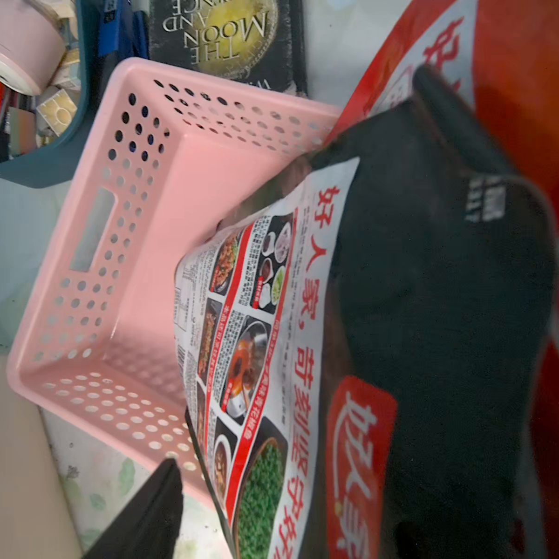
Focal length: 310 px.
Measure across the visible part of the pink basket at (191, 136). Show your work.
Actual span ≈ 25.1 cm
Edge pixels: (105, 442), (225, 80)
Span in the image = √((225 - 105)² + (442 - 80)²) = 381 px
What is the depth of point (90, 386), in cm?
26.9
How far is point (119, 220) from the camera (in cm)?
28.1
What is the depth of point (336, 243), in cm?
9.9
